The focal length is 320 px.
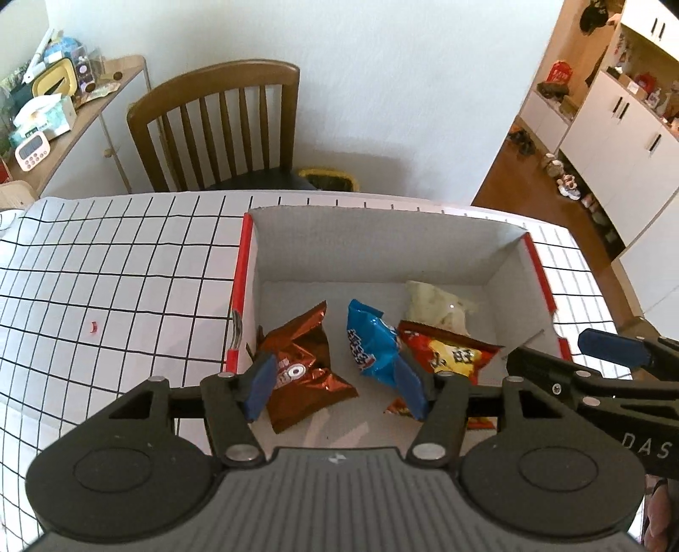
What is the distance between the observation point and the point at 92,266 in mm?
328

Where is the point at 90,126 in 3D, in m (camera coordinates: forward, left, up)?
(0.488, 0.556, 0.354)

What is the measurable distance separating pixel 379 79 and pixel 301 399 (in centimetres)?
96.2

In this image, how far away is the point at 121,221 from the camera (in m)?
0.37

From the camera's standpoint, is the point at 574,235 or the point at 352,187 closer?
the point at 352,187

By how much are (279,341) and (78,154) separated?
637 mm

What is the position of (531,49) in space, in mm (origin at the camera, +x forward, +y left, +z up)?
(682, -647, 776)

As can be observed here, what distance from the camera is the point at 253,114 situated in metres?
0.78

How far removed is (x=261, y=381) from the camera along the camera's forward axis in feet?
0.34

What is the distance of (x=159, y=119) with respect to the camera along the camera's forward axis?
612 mm

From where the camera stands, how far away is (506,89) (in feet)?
2.76

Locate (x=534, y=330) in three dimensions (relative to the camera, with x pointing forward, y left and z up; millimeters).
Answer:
(269, -196, -47)

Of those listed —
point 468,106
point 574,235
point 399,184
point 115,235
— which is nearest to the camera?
point 115,235

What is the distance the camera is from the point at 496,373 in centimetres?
31.3

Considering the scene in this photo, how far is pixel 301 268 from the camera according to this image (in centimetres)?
32.4

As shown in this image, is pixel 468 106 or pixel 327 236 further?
pixel 468 106

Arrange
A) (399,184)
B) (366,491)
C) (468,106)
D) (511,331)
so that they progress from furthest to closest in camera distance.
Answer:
(399,184) → (468,106) → (511,331) → (366,491)

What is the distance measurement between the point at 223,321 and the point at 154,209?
209 millimetres

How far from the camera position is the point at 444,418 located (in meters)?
0.07

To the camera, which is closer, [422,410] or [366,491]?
[366,491]

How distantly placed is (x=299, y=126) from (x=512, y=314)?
3.087 ft

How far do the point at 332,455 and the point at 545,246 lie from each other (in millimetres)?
514

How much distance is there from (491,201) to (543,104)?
1.32 metres
